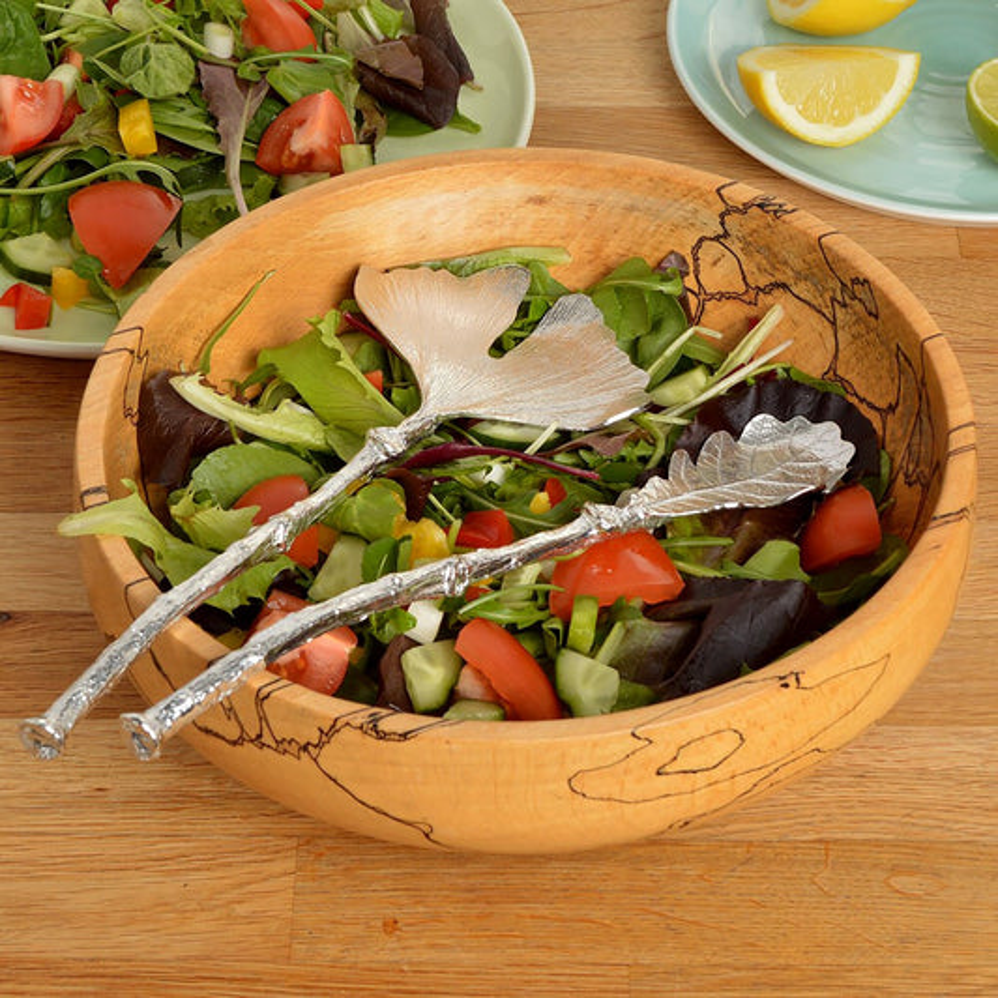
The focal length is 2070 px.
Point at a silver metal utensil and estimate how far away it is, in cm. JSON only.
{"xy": [650, 506], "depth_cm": 63.7}
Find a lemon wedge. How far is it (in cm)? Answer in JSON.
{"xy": [828, 88], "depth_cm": 90.6}
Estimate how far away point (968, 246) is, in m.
0.87
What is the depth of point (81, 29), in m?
0.89
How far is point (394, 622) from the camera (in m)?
0.61
